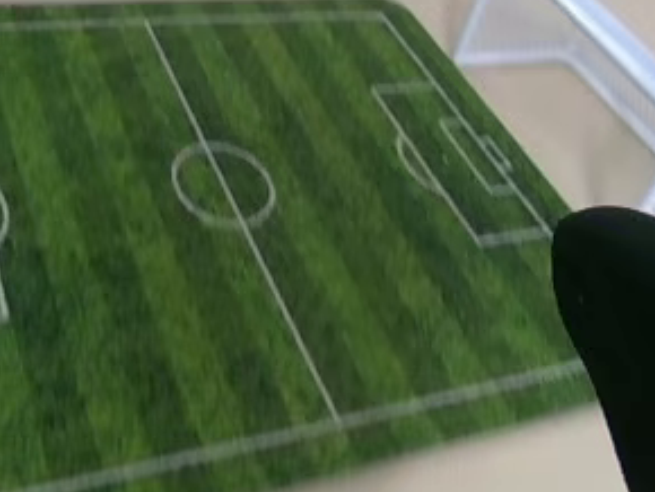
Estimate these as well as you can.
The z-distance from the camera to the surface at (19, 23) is 12.3 inches.
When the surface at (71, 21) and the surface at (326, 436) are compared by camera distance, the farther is the surface at (71, 21).
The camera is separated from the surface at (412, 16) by 15.4 inches.
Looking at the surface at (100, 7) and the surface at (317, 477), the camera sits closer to the surface at (317, 477).
